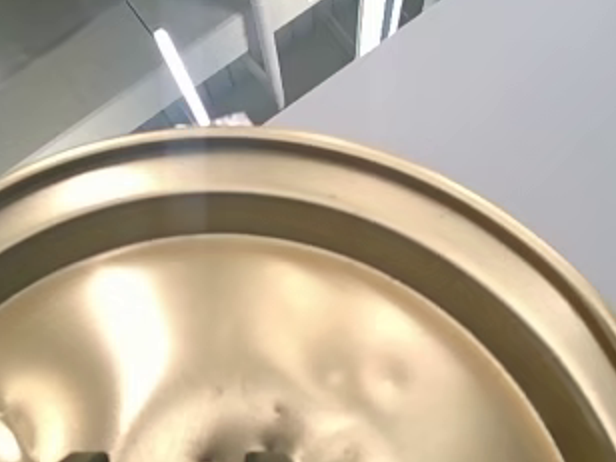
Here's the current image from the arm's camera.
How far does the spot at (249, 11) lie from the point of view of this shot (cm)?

272.1

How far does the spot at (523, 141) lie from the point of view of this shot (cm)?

46.4

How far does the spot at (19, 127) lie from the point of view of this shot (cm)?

254.7

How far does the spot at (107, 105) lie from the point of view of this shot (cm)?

272.3

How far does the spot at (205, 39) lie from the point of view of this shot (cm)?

270.5

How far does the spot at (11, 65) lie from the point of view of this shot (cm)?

228.6

